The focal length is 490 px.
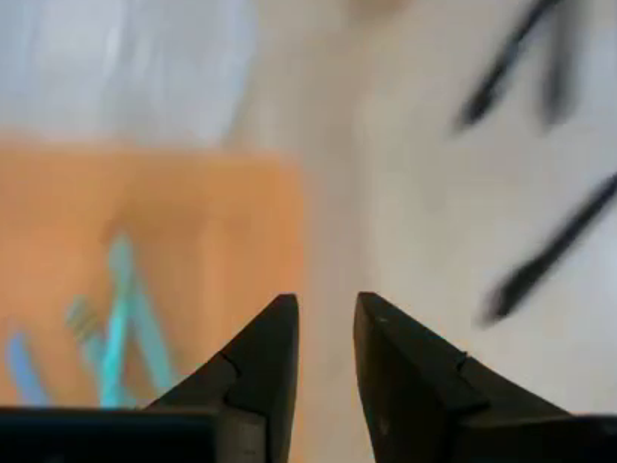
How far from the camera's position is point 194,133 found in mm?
265

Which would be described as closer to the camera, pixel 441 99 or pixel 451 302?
pixel 451 302

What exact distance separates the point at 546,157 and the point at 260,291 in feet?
0.64

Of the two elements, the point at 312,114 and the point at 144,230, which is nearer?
the point at 144,230

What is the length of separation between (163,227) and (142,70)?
9.4 cm

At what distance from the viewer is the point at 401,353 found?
76 millimetres

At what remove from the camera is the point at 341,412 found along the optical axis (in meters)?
0.24

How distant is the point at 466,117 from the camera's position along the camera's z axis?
30.0 cm

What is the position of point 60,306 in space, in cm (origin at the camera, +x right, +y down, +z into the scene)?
(-11.9, 3.6, 22.4)

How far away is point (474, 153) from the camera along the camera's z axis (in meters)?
0.29

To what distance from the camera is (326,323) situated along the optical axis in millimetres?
249

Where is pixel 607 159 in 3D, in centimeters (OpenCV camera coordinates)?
(18.6, -4.5, 31.0)

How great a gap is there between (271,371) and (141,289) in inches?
7.22

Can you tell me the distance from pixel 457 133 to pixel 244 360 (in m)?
0.26

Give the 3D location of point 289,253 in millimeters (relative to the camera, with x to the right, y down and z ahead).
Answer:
(-11, 11, 256)

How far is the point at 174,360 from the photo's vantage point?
0.747 ft

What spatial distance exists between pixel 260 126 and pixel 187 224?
0.07 meters

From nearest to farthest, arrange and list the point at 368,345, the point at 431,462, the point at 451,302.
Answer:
the point at 431,462 → the point at 368,345 → the point at 451,302

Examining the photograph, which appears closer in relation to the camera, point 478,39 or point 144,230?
point 144,230

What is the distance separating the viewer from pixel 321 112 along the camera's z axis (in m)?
0.28

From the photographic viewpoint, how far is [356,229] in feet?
0.88

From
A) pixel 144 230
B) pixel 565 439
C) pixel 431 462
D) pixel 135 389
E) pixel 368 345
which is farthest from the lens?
pixel 144 230

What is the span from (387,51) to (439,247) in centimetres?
12.7
